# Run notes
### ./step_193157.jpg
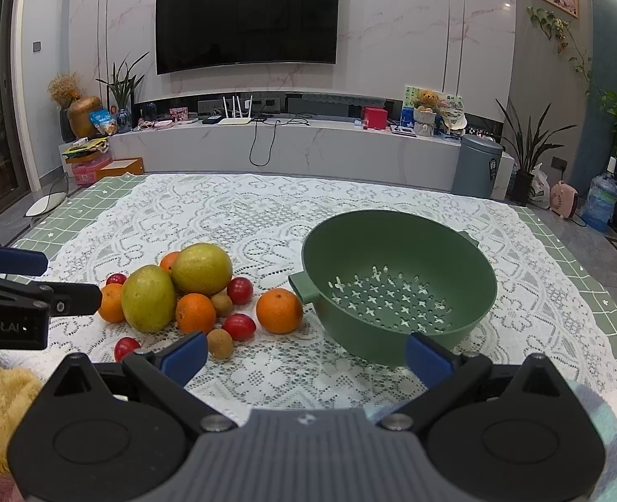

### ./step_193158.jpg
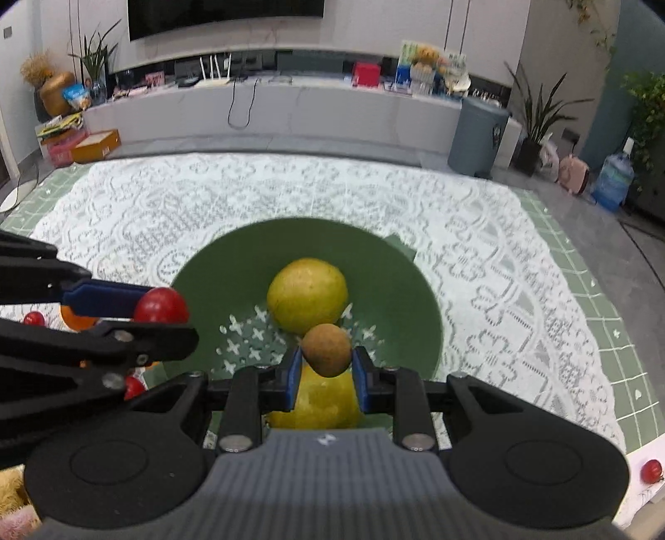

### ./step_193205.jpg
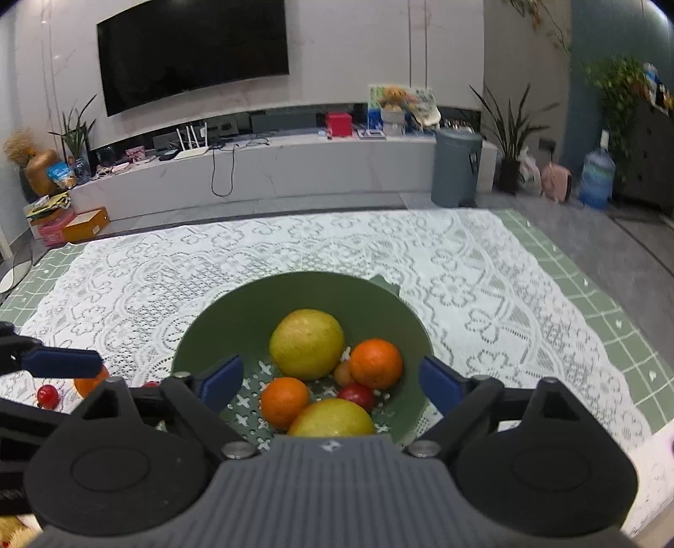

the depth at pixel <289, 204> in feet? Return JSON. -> {"result_ft": 5.5}
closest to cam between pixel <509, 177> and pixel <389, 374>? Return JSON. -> {"result": "pixel <389, 374>"}
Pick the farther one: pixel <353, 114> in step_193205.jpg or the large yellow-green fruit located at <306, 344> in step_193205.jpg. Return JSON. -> {"result": "pixel <353, 114> in step_193205.jpg"}
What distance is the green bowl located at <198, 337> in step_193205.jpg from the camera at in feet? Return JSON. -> {"result_ft": 0.8}
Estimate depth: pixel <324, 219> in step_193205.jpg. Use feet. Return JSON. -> {"result_ft": 1.9}
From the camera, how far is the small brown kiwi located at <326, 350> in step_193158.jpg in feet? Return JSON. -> {"result_ft": 0.5}
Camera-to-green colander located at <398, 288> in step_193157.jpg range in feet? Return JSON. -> {"result_ft": 1.2}
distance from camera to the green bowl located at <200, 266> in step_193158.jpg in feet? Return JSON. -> {"result_ft": 0.8}
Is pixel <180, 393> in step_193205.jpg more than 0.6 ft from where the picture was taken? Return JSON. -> {"result": false}
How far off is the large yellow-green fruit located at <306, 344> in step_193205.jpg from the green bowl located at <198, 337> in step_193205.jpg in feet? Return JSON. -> {"result_ft": 0.3}
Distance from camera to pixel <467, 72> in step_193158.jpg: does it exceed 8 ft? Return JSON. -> {"result": false}
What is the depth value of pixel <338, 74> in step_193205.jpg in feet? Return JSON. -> {"result_ft": 5.1}
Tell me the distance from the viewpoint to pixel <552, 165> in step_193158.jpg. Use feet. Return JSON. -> {"result_ft": 5.1}
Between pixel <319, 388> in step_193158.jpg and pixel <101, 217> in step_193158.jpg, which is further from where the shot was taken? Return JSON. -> {"result": "pixel <101, 217> in step_193158.jpg"}
